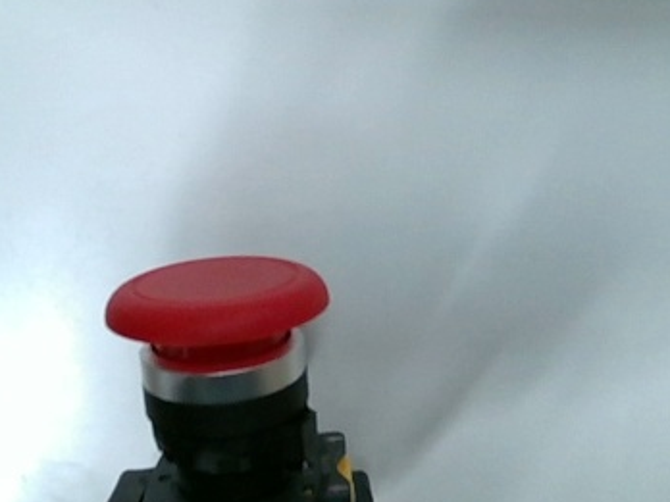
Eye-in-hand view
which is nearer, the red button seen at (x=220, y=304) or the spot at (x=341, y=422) red button seen at (x=220, y=304)
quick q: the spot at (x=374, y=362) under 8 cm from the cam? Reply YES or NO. NO
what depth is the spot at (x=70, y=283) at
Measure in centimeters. 19.9
